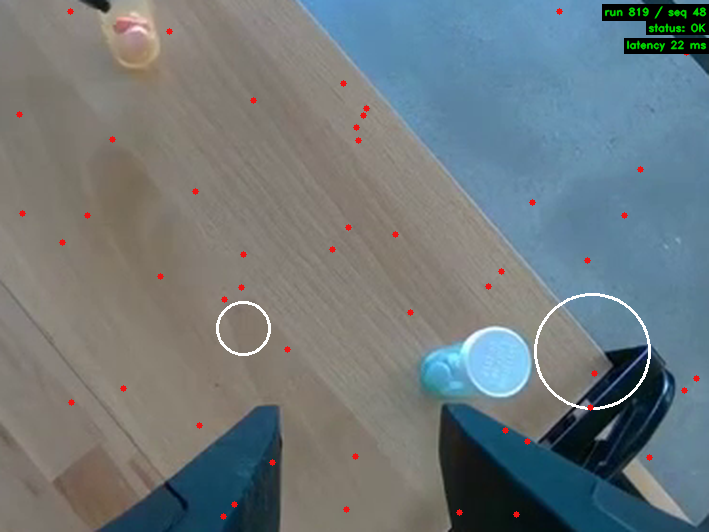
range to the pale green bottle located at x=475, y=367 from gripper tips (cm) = 12.8
